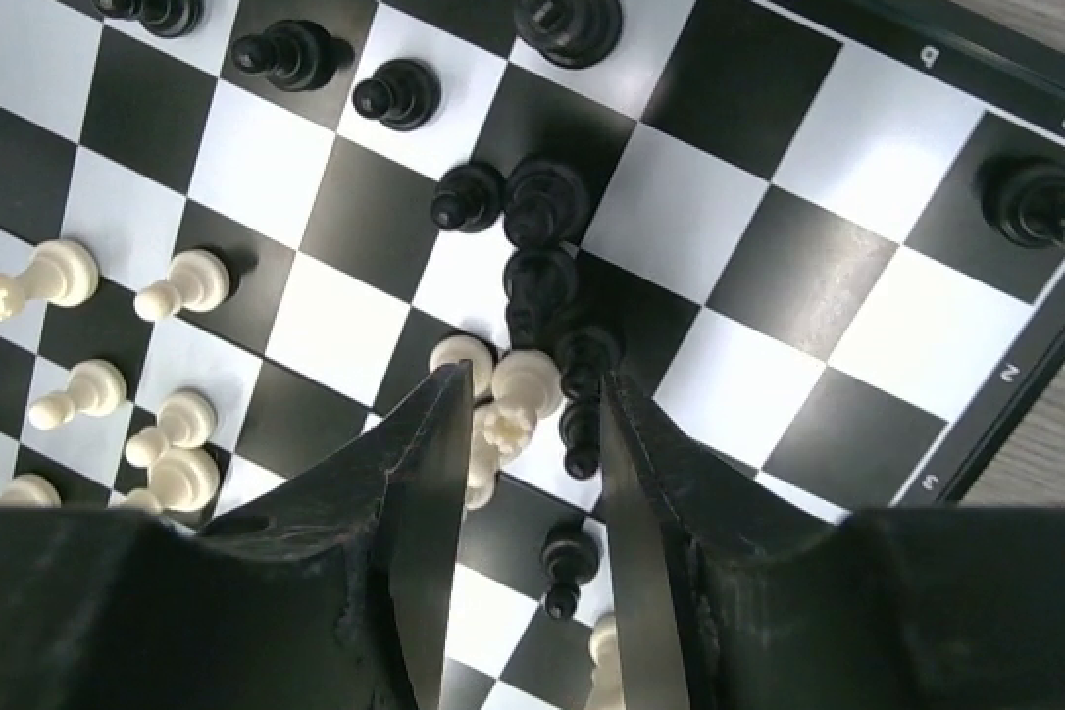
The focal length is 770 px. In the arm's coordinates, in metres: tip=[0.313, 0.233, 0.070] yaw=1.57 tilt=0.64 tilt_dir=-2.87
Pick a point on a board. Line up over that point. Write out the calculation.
Board: pixel (760, 81)
Where the gripper would land: (558, 340)
Gap right in the image ≈ 0.041 m
Gap up in the image ≈ 0.058 m
Image right, in the arm's axes = (cos(yaw), sin(yaw)) = (cos(1.57), sin(1.57)) = (0.001, 1.000)
Image up, in the arm's axes = (-sin(yaw), cos(yaw)) = (-1.000, 0.001)
Move = gap right × image right + gap up × image up = 0.041 × (0.001, 1.000) + 0.058 × (-1.000, 0.001) = (-0.058, 0.041) m
New position = tip + move = (0.313, 0.233) + (-0.058, 0.041) = (0.255, 0.274) m
Distance to move = √((-0.058)² + 0.041²) = 0.071 m
Lined up to begin with (within 0.02 m)? 0.071 ≥ 0.02, so no
